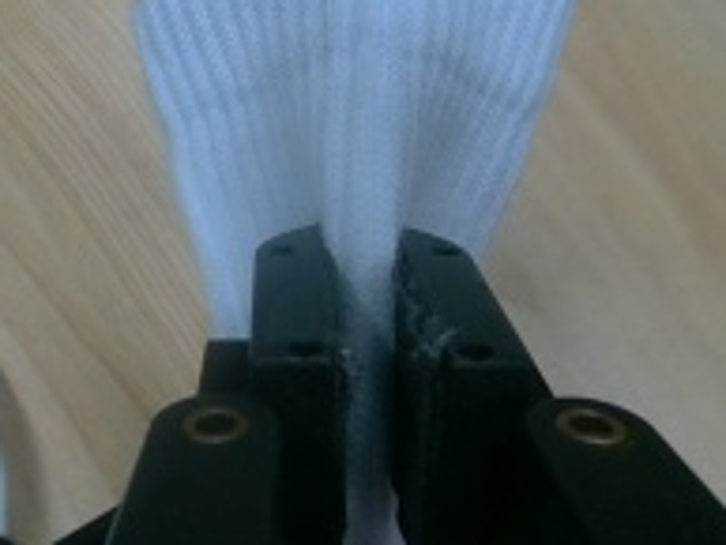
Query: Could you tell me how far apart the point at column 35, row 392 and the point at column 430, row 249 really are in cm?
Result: 12.1 cm.
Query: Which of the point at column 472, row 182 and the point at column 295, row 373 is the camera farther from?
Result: The point at column 472, row 182.
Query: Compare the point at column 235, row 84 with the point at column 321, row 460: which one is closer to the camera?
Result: The point at column 321, row 460.
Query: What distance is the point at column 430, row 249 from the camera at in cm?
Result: 10.1 cm.
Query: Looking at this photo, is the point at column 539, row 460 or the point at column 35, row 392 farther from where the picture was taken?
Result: The point at column 35, row 392.
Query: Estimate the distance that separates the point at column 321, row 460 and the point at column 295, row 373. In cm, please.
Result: 0.9 cm.
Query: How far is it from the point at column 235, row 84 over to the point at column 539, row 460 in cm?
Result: 7.6 cm.
